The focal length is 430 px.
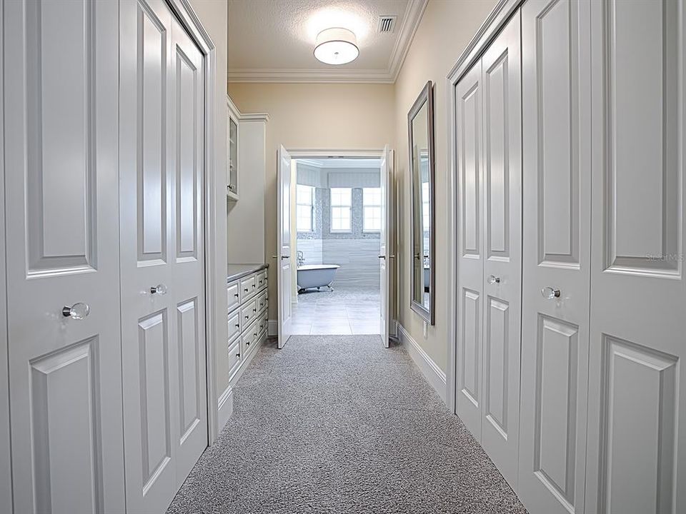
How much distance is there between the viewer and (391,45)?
4090 millimetres

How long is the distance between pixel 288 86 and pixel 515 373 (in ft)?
13.3

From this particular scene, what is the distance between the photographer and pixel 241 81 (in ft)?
15.6

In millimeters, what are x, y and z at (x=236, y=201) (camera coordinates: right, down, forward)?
(-1165, -604, 4730)

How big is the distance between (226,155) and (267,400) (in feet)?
5.15

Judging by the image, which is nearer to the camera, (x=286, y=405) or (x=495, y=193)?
(x=495, y=193)

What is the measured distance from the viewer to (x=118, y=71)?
126 centimetres

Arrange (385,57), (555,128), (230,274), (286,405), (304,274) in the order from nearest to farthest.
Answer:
(555,128) < (286,405) < (230,274) < (385,57) < (304,274)

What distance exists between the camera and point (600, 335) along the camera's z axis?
1196mm

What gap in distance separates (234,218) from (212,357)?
2788 millimetres

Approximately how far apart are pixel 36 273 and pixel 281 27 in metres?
3.46

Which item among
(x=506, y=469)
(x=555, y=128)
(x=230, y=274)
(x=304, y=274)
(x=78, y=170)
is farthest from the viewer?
(x=304, y=274)

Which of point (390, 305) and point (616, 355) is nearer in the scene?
point (616, 355)

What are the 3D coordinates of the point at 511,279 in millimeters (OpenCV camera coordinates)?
(706, 94, 1812)

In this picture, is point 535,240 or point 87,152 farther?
point 535,240

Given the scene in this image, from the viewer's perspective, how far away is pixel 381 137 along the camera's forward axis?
483 cm

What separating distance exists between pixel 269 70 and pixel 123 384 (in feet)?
13.5

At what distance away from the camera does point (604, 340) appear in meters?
1.19

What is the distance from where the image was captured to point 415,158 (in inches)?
144

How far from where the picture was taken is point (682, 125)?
0.92m

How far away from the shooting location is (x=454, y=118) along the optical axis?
8.44ft

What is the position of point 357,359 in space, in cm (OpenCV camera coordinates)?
(13, 90, 383)

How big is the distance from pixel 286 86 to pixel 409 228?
2.17 meters
